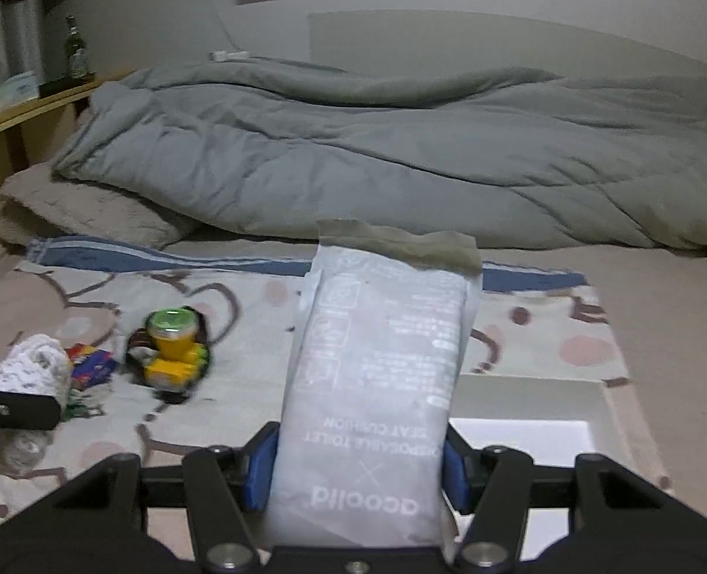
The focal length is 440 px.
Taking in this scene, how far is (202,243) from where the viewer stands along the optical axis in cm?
79.3

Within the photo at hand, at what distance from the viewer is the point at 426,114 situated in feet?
2.685

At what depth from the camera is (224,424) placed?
393 mm

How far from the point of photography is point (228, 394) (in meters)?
0.431

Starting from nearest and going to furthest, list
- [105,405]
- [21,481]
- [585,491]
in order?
[585,491] → [21,481] → [105,405]

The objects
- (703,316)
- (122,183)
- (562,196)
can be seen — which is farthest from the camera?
(122,183)

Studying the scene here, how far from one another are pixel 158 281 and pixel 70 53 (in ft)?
3.512

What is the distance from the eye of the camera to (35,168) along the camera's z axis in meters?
0.715

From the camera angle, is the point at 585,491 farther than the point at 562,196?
No

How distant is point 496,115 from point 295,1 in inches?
26.78

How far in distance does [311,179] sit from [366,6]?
0.655 metres

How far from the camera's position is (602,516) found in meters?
0.057

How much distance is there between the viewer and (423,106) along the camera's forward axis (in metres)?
0.928

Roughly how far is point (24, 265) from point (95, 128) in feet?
0.959

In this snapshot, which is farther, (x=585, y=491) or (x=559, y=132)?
(x=559, y=132)

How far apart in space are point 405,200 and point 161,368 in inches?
17.71

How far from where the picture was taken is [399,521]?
0.098 metres

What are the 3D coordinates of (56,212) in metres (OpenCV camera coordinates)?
(-0.562, -0.153, 0.679)

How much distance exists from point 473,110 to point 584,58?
45.8cm

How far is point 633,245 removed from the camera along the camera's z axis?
26.07 inches

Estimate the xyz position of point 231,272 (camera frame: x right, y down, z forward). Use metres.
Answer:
(-0.166, -0.022, 0.579)

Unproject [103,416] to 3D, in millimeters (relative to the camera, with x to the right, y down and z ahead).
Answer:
(-276, 136, 406)

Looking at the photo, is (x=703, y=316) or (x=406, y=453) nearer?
(x=406, y=453)
